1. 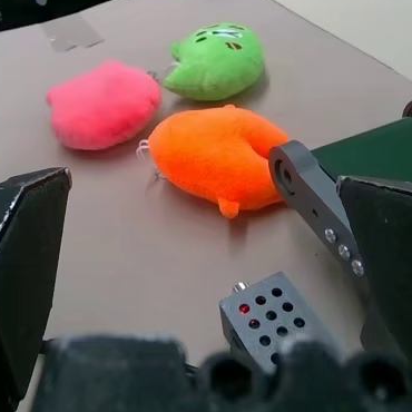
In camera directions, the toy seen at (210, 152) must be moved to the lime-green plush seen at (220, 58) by 1.7 cm right, 8.7 cm up and 9.5 cm forward.
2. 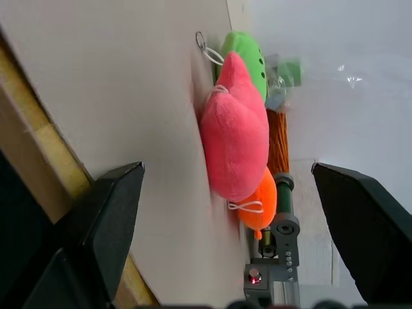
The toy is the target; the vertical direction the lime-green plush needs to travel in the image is down.
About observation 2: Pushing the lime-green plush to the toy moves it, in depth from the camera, closer
